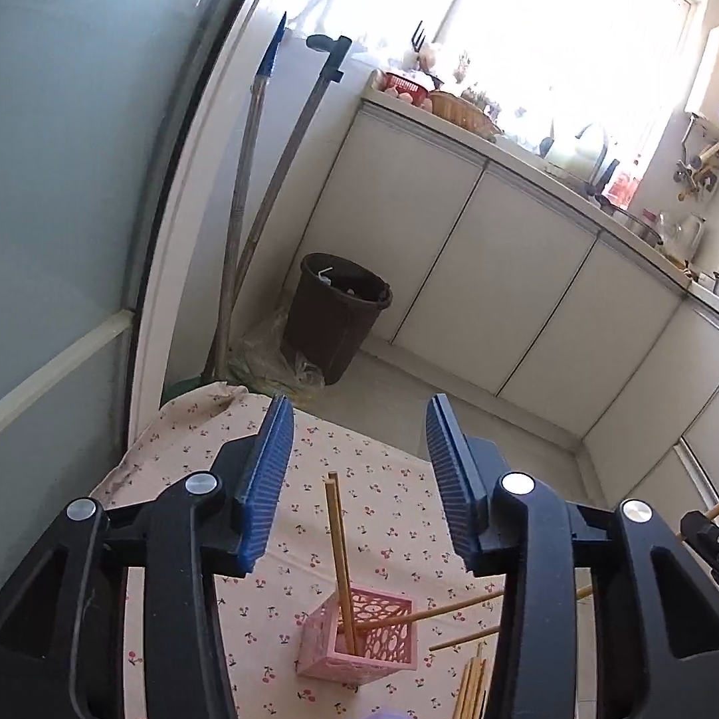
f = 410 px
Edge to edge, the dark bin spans 0.215 m.
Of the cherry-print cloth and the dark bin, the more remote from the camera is the dark bin.
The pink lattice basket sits 0.266 m from the camera.
